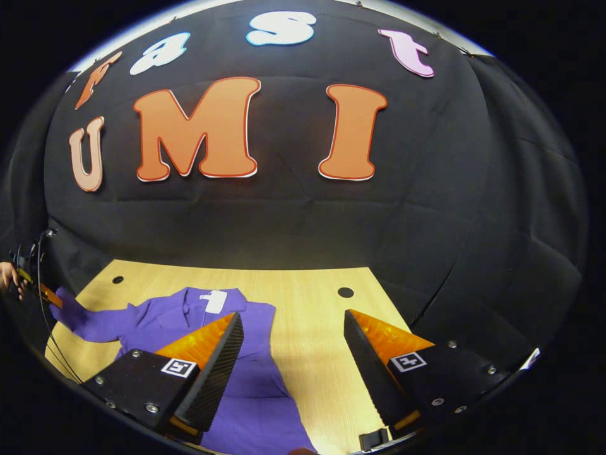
Checking: how far is the spot at (354, 193) from the spot at (401, 178) (centimetres)? Just the number.
16
Quick one: depth of the spot at (327, 215) (centimetres)? Just the number.
59
distance from camera to the spot at (354, 193) (centimetres)? Just the number.
55
What's the distance from my viewpoint to the spot at (314, 299) (centimetres)? Just the number.
58
What distance separates the spot at (152, 216) from the camera (centimetres)? Just the number.
51
From the camera, how far is the spot at (444, 185) (centimetres)? Just the number.
54
How far apart, point to point, are the spot at (152, 216) and the spot at (314, 299) (centimetres)? Just the number.
58
